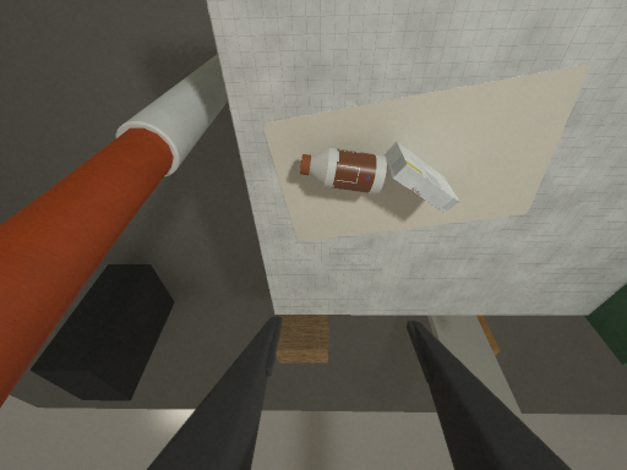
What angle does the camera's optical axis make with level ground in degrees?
about 47 degrees

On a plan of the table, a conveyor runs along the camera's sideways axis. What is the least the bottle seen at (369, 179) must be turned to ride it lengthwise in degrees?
about 8 degrees

